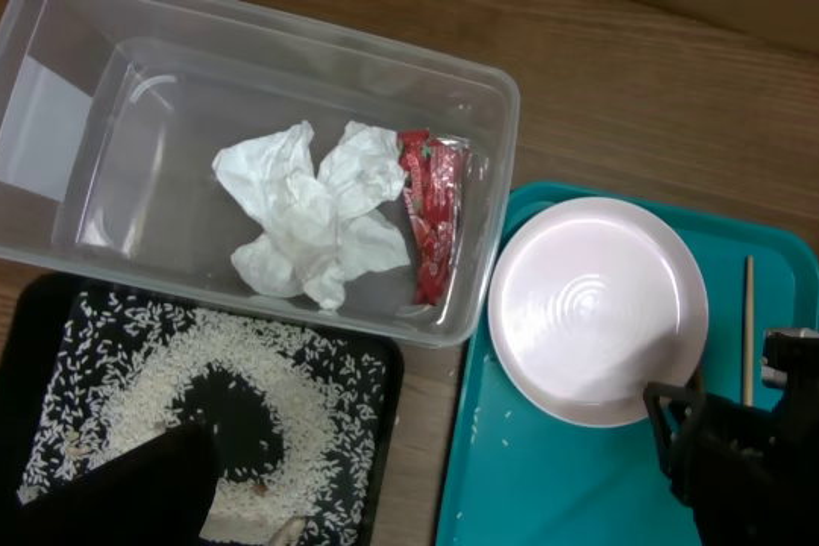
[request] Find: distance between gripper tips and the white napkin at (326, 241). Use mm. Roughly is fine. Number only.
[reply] 287
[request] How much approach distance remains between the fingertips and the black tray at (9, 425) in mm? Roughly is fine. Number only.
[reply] 198
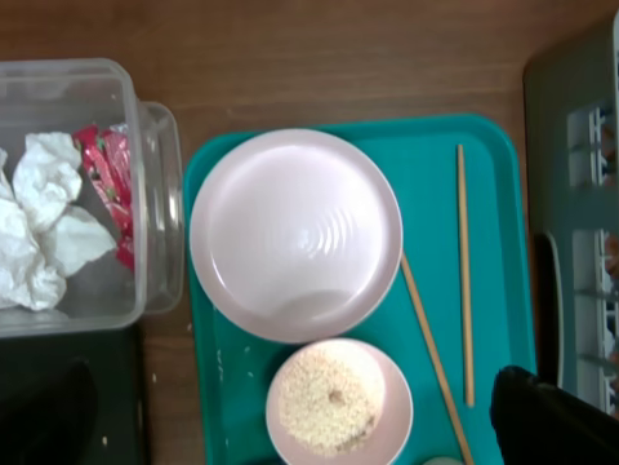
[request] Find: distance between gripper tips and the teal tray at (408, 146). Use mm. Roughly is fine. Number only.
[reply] 334
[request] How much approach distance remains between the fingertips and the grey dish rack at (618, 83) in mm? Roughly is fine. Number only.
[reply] 243
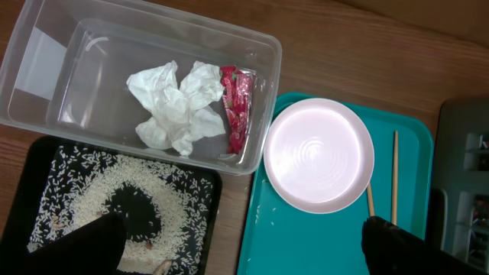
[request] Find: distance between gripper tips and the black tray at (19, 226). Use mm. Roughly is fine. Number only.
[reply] 421
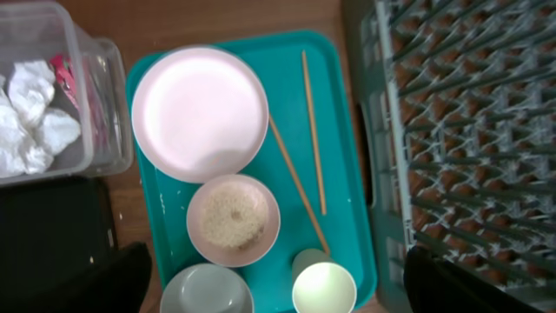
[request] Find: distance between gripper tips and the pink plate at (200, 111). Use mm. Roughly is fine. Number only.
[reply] 342
